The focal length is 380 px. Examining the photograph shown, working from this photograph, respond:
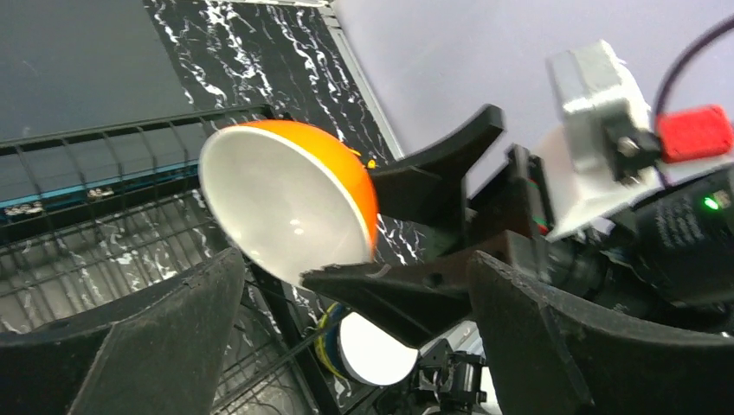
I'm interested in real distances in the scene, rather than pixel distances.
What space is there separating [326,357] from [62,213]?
343mm

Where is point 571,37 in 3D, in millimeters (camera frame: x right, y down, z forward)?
(330, -271, 577)

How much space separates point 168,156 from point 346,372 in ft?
1.185

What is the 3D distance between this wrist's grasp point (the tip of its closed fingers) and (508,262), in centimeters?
6.2

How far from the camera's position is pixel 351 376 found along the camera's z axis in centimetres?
47.8

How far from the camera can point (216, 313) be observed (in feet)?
0.396

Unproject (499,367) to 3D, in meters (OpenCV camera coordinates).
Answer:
(0.043, 0.048, 0.114)

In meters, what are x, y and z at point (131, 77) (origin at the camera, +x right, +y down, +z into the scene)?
(-0.298, -0.175, 0.483)

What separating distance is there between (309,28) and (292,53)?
97 mm

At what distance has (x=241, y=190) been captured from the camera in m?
0.226

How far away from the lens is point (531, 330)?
0.308ft

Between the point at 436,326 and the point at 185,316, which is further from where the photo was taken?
the point at 436,326

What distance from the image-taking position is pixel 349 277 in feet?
0.653

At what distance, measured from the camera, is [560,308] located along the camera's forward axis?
8.5 cm

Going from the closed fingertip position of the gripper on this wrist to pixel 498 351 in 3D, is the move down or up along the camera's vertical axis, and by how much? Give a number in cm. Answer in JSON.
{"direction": "down", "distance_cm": 2.6}

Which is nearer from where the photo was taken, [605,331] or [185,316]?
[605,331]

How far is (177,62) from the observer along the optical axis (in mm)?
577

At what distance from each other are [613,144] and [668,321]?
0.140 metres

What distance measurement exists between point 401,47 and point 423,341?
71.2cm

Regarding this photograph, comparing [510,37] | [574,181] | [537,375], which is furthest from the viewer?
[510,37]

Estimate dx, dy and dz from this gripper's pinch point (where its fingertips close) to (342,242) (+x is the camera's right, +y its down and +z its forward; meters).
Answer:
(-0.008, 0.001, 0.077)

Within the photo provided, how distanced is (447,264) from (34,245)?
0.455m

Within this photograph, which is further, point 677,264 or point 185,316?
point 677,264

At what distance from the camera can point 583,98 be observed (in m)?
0.143

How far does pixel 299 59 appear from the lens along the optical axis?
736 mm

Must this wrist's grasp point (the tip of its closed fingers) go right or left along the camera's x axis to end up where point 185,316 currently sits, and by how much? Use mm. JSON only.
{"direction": "left", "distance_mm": 44}

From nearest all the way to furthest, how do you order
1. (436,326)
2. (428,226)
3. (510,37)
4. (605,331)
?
(605,331) → (436,326) → (428,226) → (510,37)
